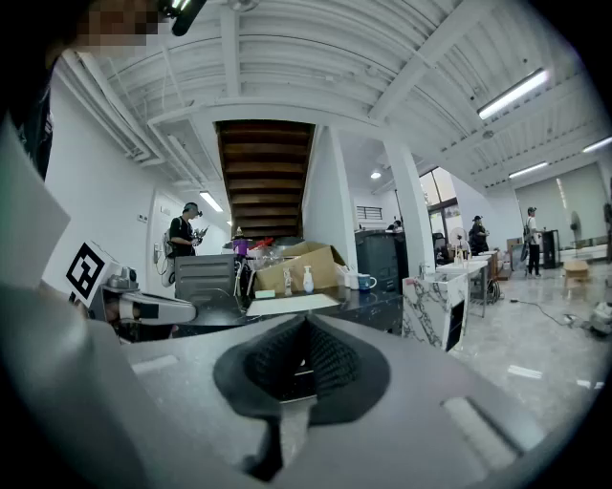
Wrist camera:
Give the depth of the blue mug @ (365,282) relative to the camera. about 79.0 cm
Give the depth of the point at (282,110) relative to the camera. about 124.3 cm
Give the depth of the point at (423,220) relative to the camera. about 137.8 cm
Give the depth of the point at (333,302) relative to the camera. about 66.5 cm
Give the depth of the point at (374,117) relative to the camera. about 145.4 cm
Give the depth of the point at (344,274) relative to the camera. about 100.1 cm
